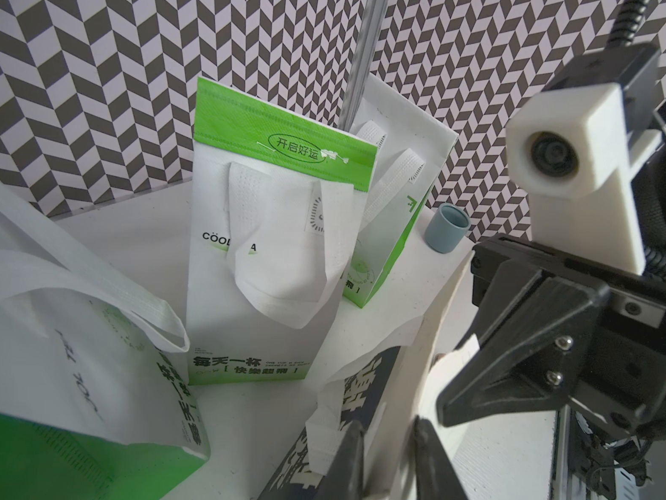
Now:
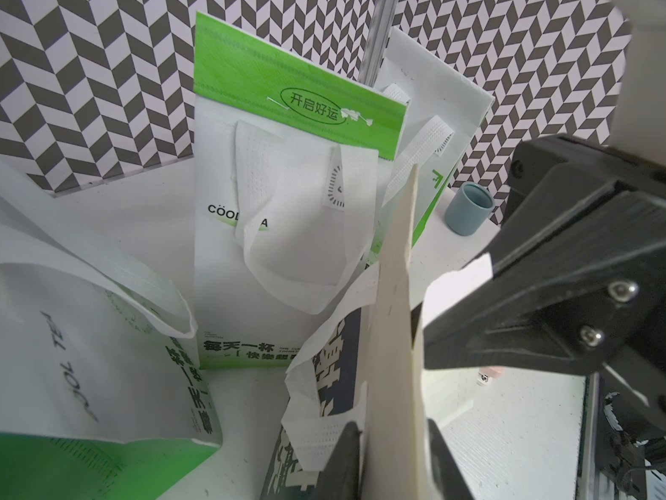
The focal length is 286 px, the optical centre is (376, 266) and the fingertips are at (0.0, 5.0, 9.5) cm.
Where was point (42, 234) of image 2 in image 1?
[58, 262]
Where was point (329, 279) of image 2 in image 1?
[311, 296]
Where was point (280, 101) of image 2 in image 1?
[268, 144]
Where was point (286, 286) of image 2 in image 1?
[273, 304]
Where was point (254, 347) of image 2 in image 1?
[242, 362]
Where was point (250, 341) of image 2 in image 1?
[238, 356]
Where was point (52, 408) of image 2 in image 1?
[71, 409]
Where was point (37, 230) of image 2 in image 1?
[53, 259]
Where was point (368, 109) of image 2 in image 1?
[344, 149]
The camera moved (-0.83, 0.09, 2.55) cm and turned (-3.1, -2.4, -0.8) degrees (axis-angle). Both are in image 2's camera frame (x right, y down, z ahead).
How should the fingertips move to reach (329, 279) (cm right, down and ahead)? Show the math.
In image 1: (311, 296)
Lens distortion: small
With the camera's turn undone = (311, 296) rotated by (3.1, 2.4, 0.8) degrees = (323, 279)
Parallax in x = 323 − 329 = -6 px, too small to triangulate
Depth by eye ≈ 21.2 cm
Right of the camera = (x − centre x) × depth ÷ focal length = (329 − 376) × 21.2 ÷ 286 = -3.5 cm
Down from the camera = (y − centre y) × depth ÷ focal length = (279 − 266) × 21.2 ÷ 286 = 1.0 cm
Offset = (right, down, depth) − fingertips = (-3.5, 1.0, 21.2) − (0.0, 5.0, 9.5) = (-3.5, -4.0, 11.7) cm
Between the fingers? no
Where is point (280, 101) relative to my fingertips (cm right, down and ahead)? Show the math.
In image 1: (268, 144)
Lens distortion: small
With the camera's turn undone = (268, 144) rotated by (3.1, 2.4, 0.8) degrees = (281, 126)
Parallax in y = 126 − 101 = 25 px
Pixels from centre = 126 − 266 = -140 px
Depth = (focal length × move down − pixels from centre × move ahead) ÷ parallax = (286 × 0.09 − (-140) × 2.55) ÷ 25 = (25.74 − (-357)) ÷ 25 = 382.74 ÷ 25 = 15.3 cm
Right of the camera ≈ -5.2 cm
Down from the camera ≈ -8.3 cm
Offset = (right, down, depth) − fingertips = (-5.2, -8.3, 15.3) − (0.0, 5.0, 9.5) = (-5.2, -13.3, 5.8) cm
Between the fingers? no
